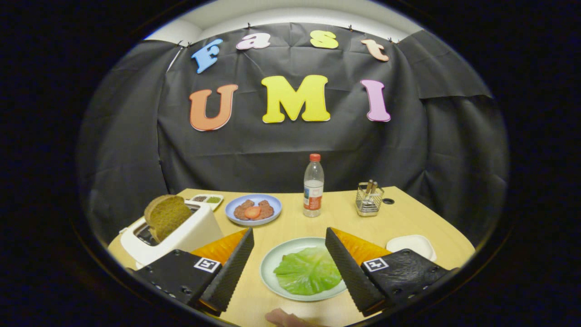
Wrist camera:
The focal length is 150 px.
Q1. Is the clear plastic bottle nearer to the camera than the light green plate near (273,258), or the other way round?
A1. Of the clear plastic bottle and the light green plate near (273,258), the one nearer the lens is the light green plate.

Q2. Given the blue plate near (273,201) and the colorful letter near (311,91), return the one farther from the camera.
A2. Of the blue plate near (273,201) and the colorful letter near (311,91), the one with the larger depth is the colorful letter.

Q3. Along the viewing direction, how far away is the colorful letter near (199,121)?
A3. The z-distance from the camera to the colorful letter near (199,121) is 67.8 cm.

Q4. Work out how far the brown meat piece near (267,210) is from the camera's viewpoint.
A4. The distance between the lens and the brown meat piece near (267,210) is 47.7 cm.

